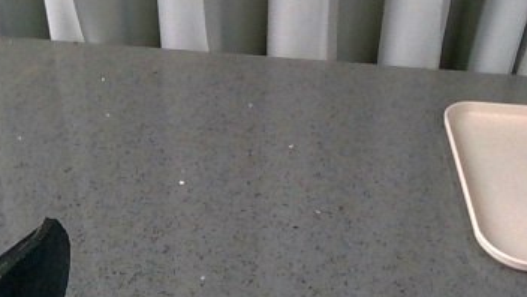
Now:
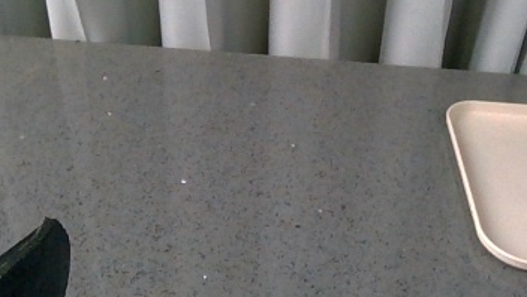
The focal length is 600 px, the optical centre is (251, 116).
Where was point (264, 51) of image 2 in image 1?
[262, 52]
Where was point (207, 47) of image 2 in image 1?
[205, 48]
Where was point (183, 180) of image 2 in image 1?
[181, 181]
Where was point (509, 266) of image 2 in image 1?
[507, 267]
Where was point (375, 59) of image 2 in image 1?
[373, 60]
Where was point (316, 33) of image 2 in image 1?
[314, 34]
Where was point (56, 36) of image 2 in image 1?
[54, 38]
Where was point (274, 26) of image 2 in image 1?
[273, 27]
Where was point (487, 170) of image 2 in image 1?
[485, 170]
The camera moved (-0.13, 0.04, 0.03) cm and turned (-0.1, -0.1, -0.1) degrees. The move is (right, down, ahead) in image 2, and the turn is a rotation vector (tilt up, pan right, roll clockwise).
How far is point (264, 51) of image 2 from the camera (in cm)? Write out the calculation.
In image 1: (262, 52)
Lens distortion: small
Without the rotation = (262, 52) rotated by (0.1, 0.1, 0.1) degrees = (263, 51)
Shift in x = 263 - 264 = -1 px, too small to triangulate
Depth by eye ≈ 73.8 cm
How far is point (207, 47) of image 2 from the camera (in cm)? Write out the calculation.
In image 1: (205, 48)
Lens distortion: small
Without the rotation = (205, 48) rotated by (0.1, 0.1, 0.1) degrees = (206, 47)
Shift in x = 206 - 207 = -1 px, too small to triangulate
Depth by eye ≈ 71.0 cm
